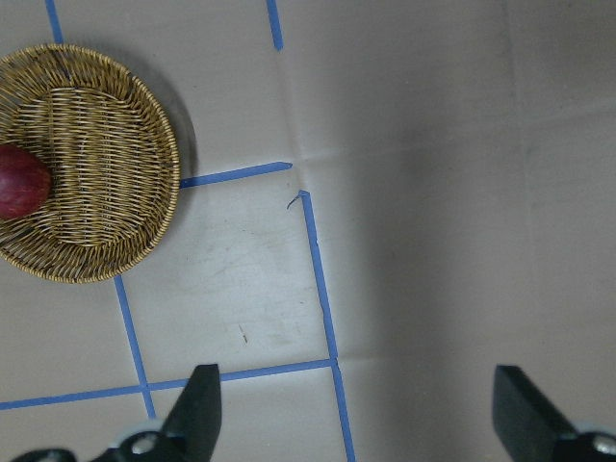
Which lies at the greater depth: the spot at (509, 396) or the spot at (378, 96)?
Answer: the spot at (378, 96)
Where along the depth axis is the spot at (423, 98), counting from the camera?
Answer: about 47.0 centimetres
How far back from the lens is the spot at (396, 213)?
Answer: about 49.2 centimetres
